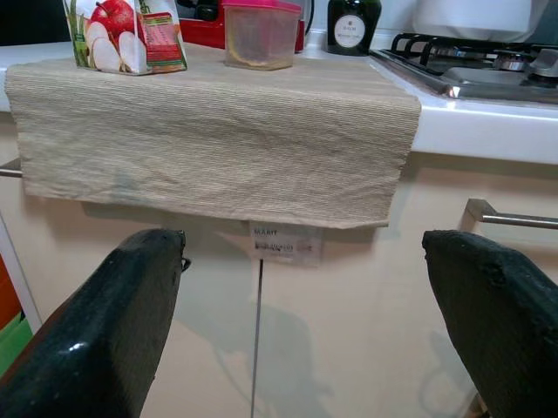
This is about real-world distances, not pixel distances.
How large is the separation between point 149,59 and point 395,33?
59.1 centimetres

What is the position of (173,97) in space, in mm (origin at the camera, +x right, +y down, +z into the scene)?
(-80, -85, 275)

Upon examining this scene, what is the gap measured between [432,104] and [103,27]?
0.27 m

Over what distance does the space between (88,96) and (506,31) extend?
1.893 feet

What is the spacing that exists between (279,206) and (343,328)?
0.19 m

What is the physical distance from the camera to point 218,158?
290 millimetres

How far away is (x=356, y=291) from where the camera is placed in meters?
0.38

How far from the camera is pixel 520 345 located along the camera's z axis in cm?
6.3

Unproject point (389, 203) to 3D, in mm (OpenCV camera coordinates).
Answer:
(97, -2, 299)

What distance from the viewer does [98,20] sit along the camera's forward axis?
281 millimetres

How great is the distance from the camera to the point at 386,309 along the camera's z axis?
384mm

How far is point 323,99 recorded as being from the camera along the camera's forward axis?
26.9cm

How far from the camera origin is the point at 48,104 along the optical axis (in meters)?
0.28

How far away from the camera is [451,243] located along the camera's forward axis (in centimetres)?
8.8

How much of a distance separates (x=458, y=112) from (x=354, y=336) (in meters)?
0.27

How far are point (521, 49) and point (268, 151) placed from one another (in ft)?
1.64

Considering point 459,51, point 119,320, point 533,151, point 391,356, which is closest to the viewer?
point 119,320

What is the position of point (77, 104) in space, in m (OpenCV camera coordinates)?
(-0.160, -0.082, 0.283)

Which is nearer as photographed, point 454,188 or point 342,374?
point 454,188

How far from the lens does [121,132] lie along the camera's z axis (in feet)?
0.95

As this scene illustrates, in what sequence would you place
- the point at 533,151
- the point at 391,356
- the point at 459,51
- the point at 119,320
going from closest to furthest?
1. the point at 119,320
2. the point at 533,151
3. the point at 391,356
4. the point at 459,51

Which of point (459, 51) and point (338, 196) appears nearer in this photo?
point (338, 196)

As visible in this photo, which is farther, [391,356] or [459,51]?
[459,51]
